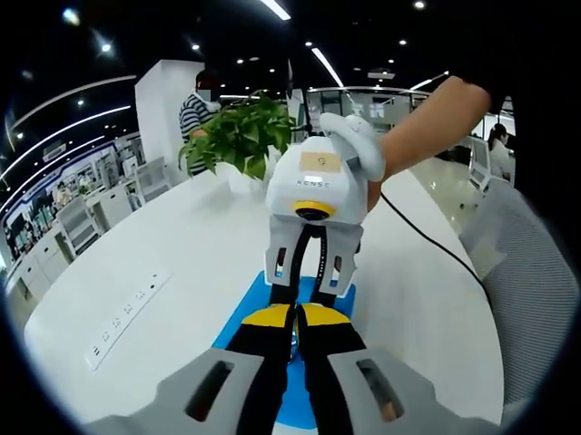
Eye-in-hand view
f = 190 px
Estimate depth: the potted plant located at column 240, row 136.
499mm
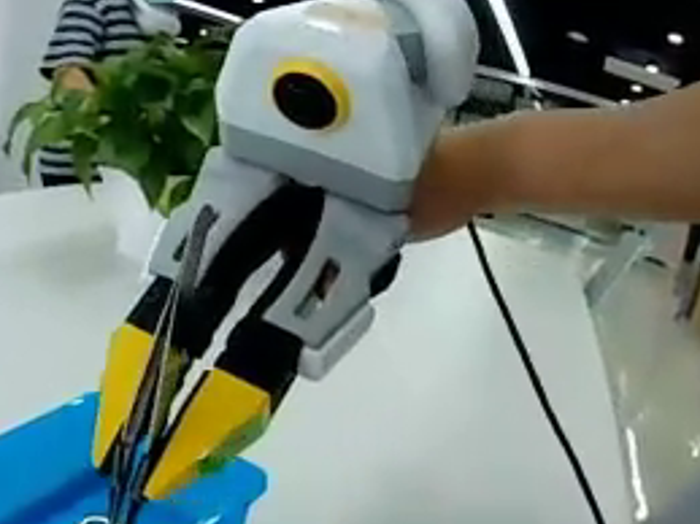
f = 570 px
Estimate depth: point column 187, row 222.
208mm
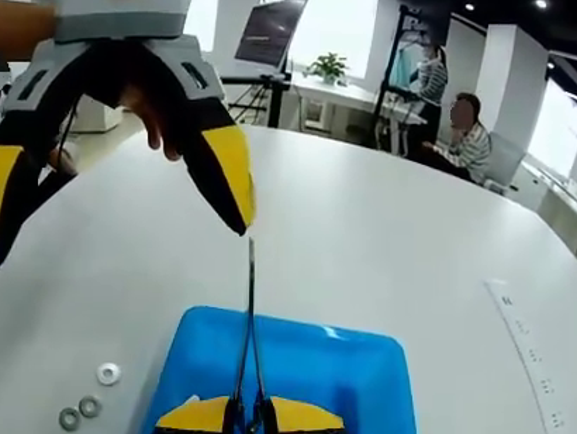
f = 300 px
Estimate depth: point column 16, row 158.
79mm
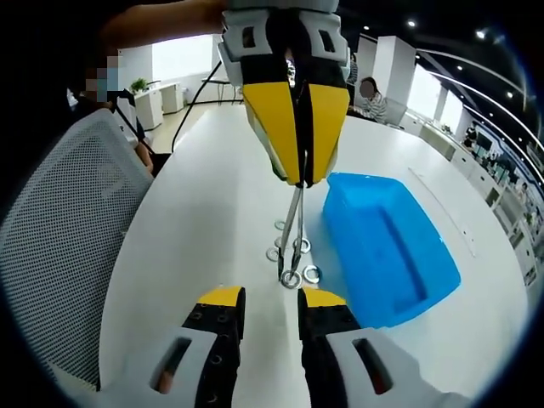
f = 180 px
Estimate depth: the washer located at column 291, row 280.
155mm
